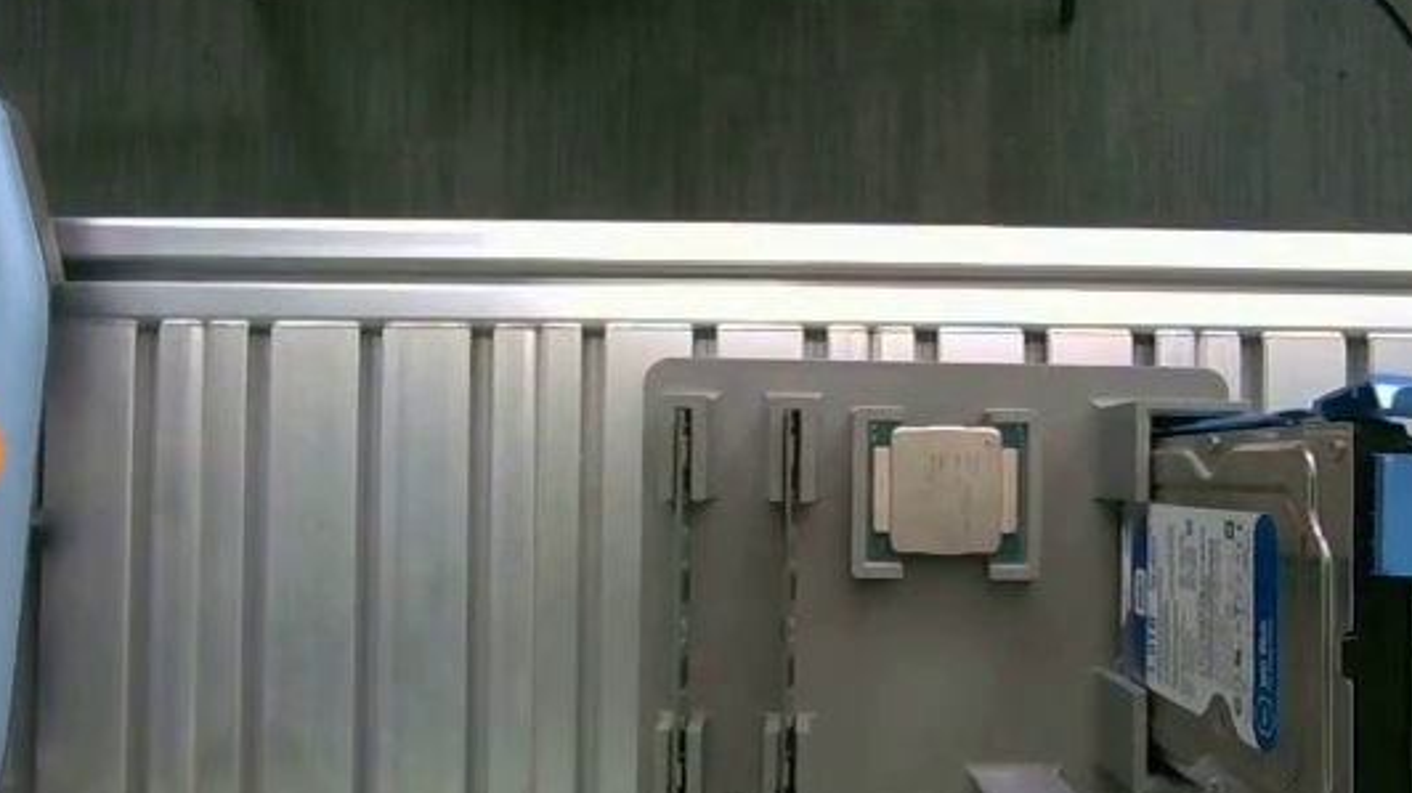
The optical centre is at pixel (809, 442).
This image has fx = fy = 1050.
Input: Determine the vector, in centimeters, from the camera's origin to the square silver processor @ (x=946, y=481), with components along x right, y down, z forward.
Output: (4.6, 1.3, 35.6)
Input: Suppose the camera sits at the origin with axes x right, y down, z forward. Where, in centimeters, is the hard drive?
Output: (11.3, 5.2, 24.7)
